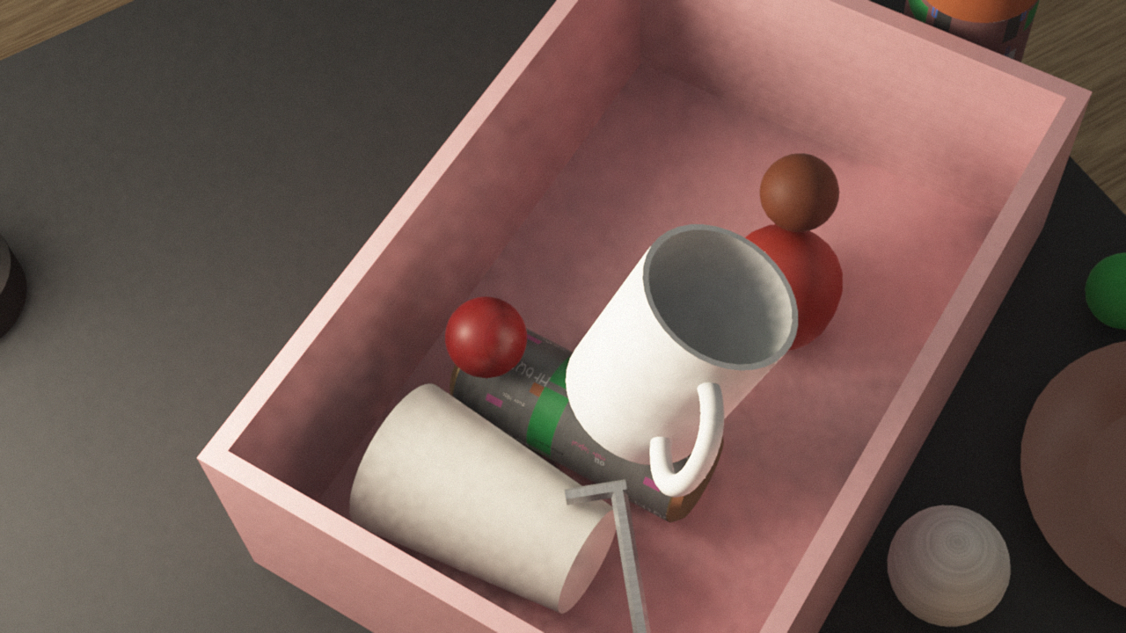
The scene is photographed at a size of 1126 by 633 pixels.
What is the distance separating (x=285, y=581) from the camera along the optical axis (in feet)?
2.691

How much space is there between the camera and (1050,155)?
78.3 cm

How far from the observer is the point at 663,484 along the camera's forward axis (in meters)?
0.725

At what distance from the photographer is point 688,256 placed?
75.1 centimetres

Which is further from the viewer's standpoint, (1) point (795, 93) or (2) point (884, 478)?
(1) point (795, 93)

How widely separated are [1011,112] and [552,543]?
32.1 centimetres

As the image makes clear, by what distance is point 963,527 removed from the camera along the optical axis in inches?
29.82

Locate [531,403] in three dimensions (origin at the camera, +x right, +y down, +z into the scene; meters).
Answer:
(-0.015, 0.043, 0.807)

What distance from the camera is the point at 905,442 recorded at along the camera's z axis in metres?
0.756

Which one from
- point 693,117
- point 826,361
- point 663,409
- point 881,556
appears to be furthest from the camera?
point 693,117

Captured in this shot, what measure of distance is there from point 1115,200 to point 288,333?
101.9cm

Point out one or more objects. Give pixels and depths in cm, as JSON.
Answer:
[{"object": "cup", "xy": [478, 502], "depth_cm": 75.7}]

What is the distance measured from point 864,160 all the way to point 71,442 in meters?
0.461

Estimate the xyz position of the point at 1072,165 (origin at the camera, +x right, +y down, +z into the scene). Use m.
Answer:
(0.287, -0.085, 0.925)

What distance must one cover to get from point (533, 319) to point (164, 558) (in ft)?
0.750

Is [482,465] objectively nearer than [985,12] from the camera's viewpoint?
Yes

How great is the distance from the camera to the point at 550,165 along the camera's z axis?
917 mm

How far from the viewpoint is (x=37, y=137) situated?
3.187ft
